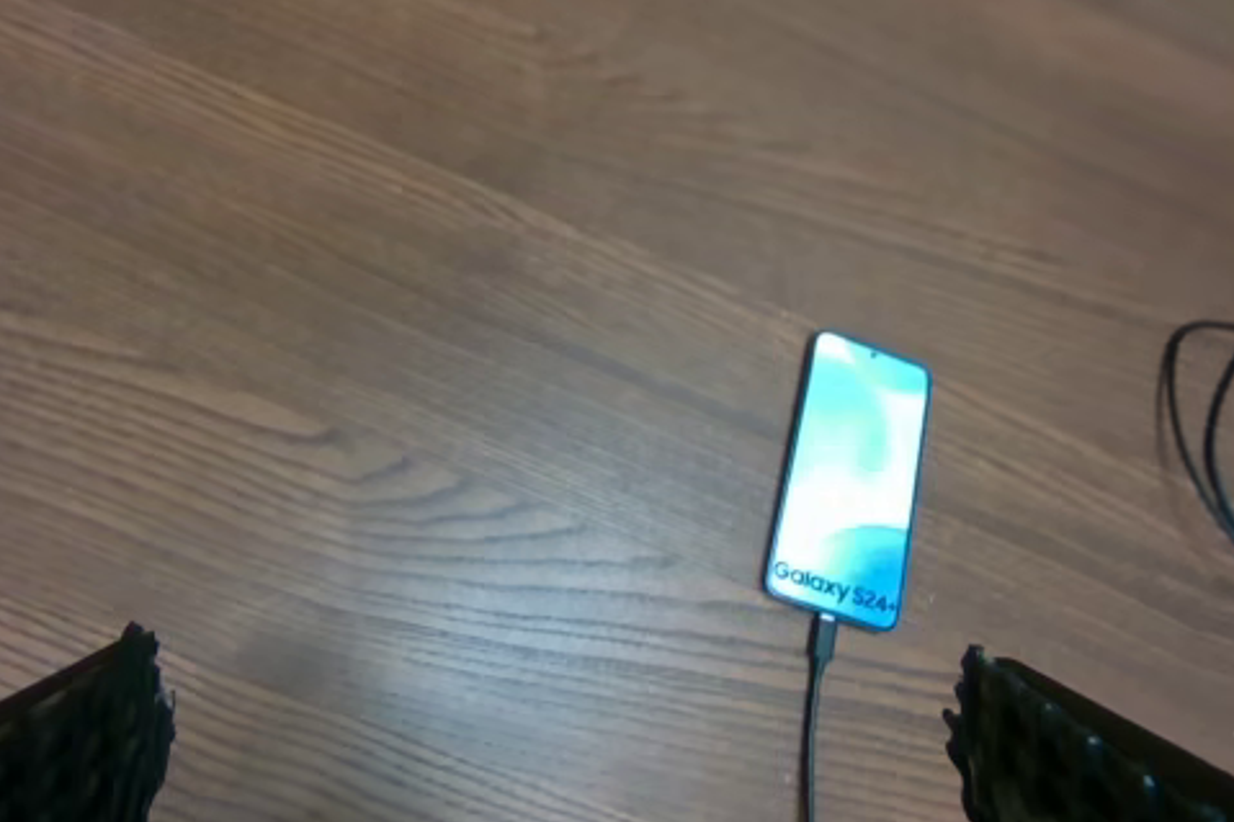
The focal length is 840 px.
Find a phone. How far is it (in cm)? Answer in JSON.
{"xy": [838, 552], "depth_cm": 44.0}
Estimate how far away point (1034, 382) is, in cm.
51.4
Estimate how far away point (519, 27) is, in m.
0.516
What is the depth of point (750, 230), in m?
0.504
